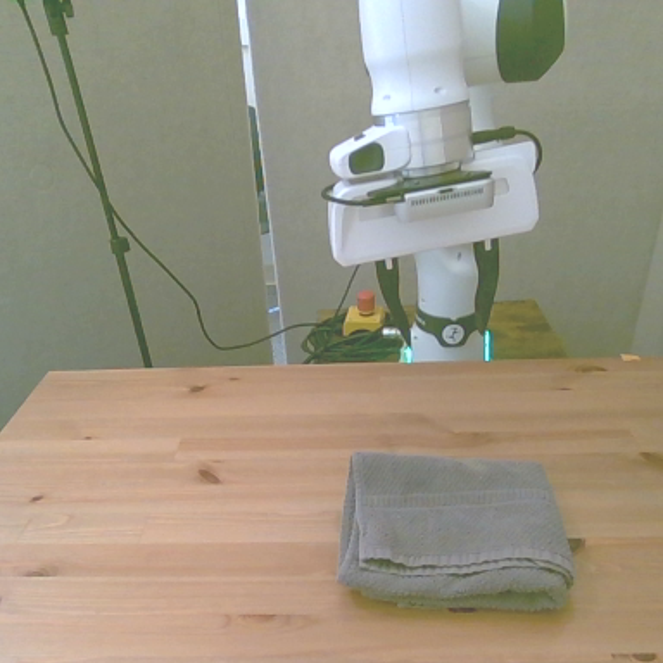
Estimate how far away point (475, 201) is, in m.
0.621
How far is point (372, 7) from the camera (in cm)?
53.8
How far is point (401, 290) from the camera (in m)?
0.658
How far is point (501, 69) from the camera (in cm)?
61.6
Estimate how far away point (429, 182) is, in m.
0.596
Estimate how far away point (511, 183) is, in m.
0.618
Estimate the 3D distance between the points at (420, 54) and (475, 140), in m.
0.099
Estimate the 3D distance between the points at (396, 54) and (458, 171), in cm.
11.4
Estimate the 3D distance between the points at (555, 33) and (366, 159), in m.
0.201
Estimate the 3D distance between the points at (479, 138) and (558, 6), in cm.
12.4
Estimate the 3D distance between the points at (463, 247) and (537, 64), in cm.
17.1
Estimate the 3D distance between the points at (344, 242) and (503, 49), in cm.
21.8
